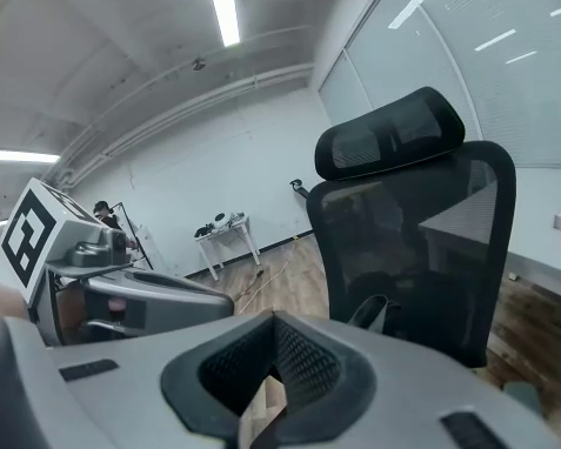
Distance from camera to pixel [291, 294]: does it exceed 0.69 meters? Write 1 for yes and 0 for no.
1

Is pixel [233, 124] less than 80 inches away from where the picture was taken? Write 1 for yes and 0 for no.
0

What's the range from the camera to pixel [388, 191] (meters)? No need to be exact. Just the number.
0.38

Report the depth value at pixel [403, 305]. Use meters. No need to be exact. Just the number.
0.37

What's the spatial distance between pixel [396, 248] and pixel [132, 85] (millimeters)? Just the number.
3913

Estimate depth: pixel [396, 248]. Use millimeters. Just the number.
377

